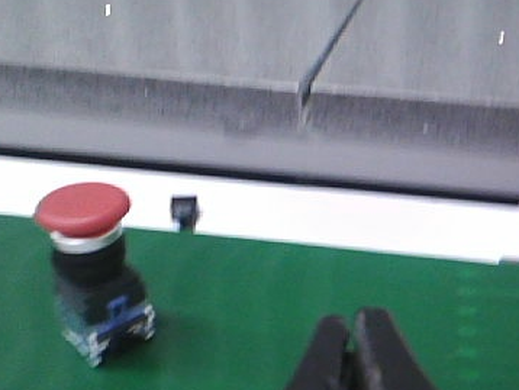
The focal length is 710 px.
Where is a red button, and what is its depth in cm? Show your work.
Location: (84, 210)
Edges: (35, 210), (128, 210)
Apparent size = 128 - 35 = 93 px
Actual size ~ 3.7 cm
Distance = focal length * actual size / apparent size = 710 * 3.7 / 93 = 28.2 cm
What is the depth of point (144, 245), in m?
0.400
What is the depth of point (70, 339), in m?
0.332
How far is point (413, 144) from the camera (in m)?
0.552
